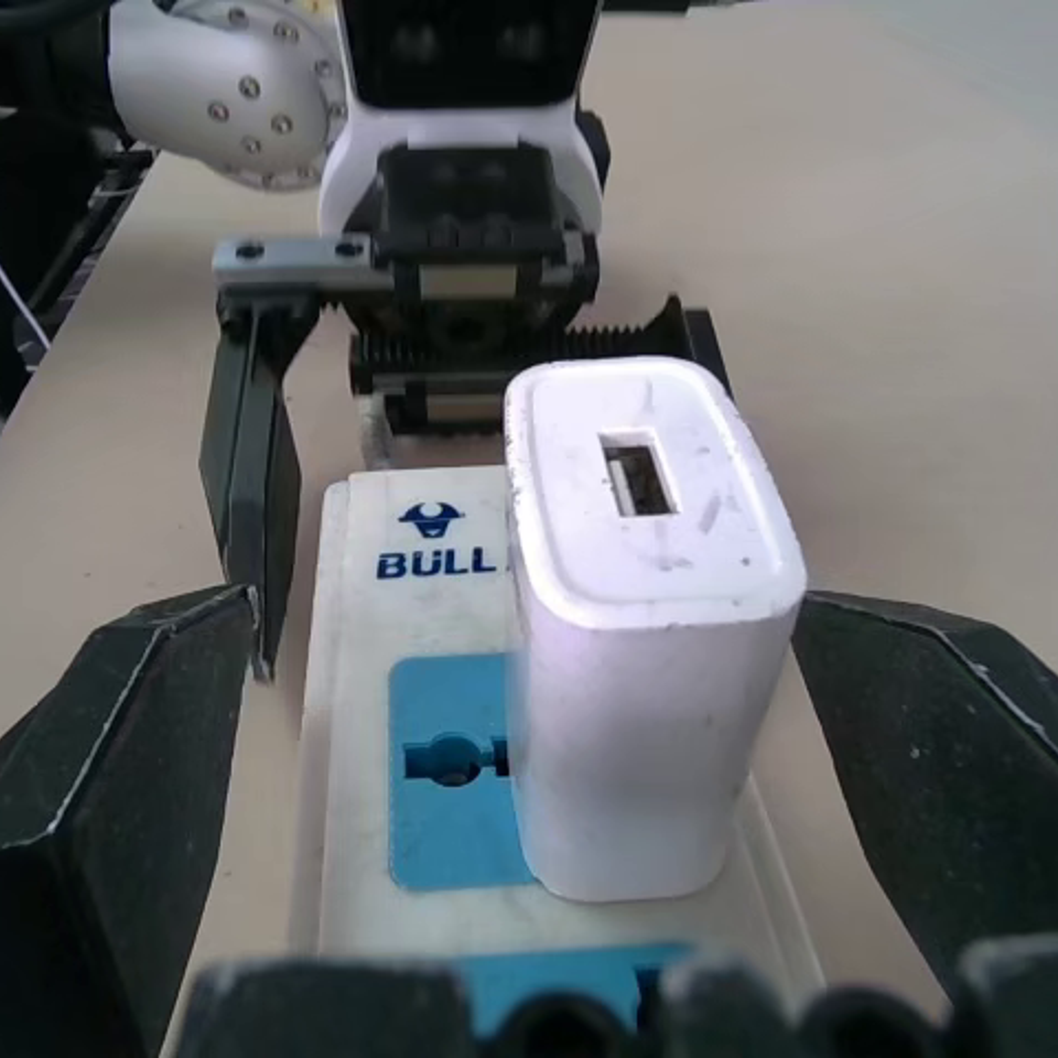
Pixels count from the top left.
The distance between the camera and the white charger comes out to 0.082 m.
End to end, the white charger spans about 0.062 m.
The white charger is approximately 0.024 m in width.
